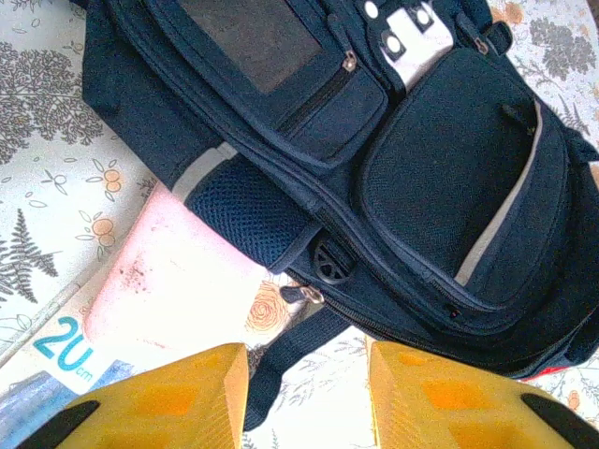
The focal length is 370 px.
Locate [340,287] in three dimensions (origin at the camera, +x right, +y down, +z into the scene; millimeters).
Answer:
(24, 39, 230)

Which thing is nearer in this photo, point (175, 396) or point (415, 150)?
point (175, 396)

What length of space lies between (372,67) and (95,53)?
195 millimetres

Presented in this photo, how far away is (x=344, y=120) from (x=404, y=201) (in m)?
0.072

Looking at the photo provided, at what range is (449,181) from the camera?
276 mm

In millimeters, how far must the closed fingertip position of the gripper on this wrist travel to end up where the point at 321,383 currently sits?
215

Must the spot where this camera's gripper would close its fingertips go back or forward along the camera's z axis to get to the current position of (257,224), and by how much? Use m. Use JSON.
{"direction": "forward", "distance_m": 0.124}

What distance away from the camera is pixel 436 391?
2.79 inches

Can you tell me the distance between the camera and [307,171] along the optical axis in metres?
0.234

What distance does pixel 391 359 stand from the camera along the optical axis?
0.255 ft

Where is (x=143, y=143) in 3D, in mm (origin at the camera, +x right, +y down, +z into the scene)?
(-94, -48, 214)

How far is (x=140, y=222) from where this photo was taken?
0.740 ft

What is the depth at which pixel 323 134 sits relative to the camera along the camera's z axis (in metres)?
0.246

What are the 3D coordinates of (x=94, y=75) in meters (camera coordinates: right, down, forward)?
(-0.121, -0.087, 0.209)

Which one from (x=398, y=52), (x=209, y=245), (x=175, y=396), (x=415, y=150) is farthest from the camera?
(x=398, y=52)

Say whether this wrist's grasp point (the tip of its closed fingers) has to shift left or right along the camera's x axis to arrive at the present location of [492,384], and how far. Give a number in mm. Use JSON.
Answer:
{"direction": "right", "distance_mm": 34}

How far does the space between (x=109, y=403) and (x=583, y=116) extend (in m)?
0.612

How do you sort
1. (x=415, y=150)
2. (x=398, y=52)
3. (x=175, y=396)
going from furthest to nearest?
(x=398, y=52)
(x=415, y=150)
(x=175, y=396)

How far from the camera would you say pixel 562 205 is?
0.313 metres

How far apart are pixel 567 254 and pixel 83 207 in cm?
38.2

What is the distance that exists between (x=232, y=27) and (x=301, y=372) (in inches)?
9.95

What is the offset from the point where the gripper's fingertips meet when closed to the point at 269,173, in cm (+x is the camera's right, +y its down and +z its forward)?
(-2.3, -6.6, 13.3)

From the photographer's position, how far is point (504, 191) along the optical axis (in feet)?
0.964

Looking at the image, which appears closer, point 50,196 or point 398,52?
point 50,196

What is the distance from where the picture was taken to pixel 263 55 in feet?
0.796

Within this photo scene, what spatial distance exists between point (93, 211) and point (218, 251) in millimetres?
93

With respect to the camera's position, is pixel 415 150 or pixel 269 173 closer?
pixel 269 173
